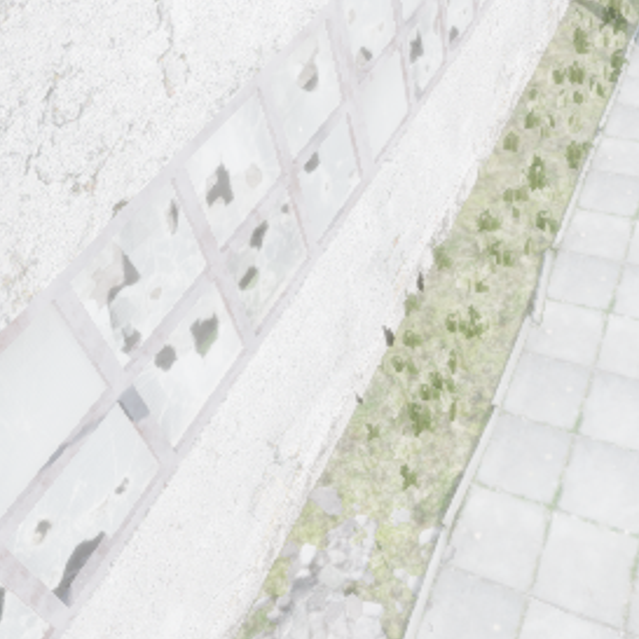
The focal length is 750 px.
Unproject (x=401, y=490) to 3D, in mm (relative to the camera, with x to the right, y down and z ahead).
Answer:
(1040, 1966, 9512)

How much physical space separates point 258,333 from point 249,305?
25.8 inches

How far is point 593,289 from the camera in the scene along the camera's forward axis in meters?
10.7

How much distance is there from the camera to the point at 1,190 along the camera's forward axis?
15.5ft

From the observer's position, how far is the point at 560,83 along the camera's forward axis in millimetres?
13935

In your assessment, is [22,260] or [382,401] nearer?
[22,260]

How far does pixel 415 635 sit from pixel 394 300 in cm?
411

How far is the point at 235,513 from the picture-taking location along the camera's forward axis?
828 centimetres

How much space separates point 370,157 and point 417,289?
299 cm

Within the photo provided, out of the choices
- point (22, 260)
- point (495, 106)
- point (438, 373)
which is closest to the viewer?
point (22, 260)

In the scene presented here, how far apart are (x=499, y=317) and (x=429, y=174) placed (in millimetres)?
2307

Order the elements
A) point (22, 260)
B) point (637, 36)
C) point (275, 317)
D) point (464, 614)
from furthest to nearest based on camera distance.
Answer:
point (637, 36) > point (464, 614) > point (275, 317) > point (22, 260)

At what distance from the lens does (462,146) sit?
458 inches

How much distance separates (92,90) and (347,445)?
244 inches

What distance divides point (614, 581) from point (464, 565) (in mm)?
1610

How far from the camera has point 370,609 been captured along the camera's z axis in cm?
876

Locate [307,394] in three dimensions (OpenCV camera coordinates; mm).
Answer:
(-85, 781, 9021)

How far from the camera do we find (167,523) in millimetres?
7256

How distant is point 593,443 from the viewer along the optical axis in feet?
30.4

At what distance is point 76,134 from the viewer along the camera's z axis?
199 inches

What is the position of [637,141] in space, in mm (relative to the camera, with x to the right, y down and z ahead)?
(5686, -3157, 12430)

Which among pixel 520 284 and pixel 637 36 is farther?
pixel 637 36

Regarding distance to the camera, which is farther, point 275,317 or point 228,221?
point 228,221
